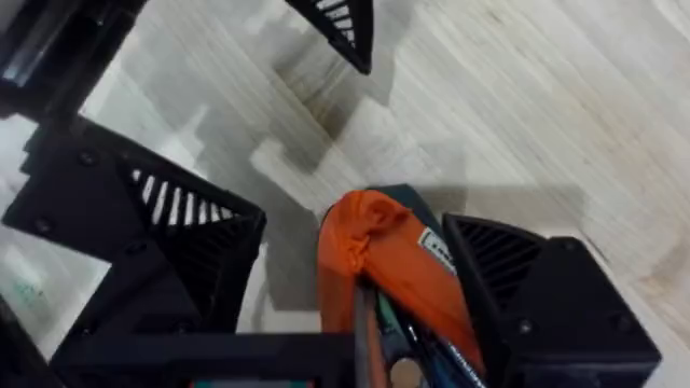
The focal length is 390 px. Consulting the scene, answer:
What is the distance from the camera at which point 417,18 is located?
0.291m

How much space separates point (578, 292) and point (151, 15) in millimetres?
346

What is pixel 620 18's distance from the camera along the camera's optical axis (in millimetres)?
273

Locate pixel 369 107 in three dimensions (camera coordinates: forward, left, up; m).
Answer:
(0.292, -0.014, 0.060)

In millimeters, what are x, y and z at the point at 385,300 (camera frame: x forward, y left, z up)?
(258, -23, -73)

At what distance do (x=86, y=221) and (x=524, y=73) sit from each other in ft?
0.905

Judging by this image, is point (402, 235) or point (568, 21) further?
point (568, 21)

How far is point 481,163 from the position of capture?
281 mm

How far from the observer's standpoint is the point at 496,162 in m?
0.280

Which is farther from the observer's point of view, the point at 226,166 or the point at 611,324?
the point at 226,166

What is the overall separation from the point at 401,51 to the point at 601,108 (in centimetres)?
14.4

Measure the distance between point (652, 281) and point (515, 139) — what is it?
131 millimetres

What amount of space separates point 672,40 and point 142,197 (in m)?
0.342

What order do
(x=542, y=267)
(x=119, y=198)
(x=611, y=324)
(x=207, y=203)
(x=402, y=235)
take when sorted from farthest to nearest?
(x=402, y=235)
(x=207, y=203)
(x=119, y=198)
(x=542, y=267)
(x=611, y=324)

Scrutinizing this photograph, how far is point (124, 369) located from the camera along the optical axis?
97mm

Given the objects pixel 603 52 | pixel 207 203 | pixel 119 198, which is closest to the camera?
pixel 119 198

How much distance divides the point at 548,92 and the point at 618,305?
0.204 m

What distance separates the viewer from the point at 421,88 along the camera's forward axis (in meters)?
0.288

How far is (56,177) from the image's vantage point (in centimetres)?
14.8

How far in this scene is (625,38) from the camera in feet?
0.894

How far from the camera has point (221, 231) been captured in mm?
161

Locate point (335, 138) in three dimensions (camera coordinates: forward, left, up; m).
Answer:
(0.295, 0.010, 0.037)
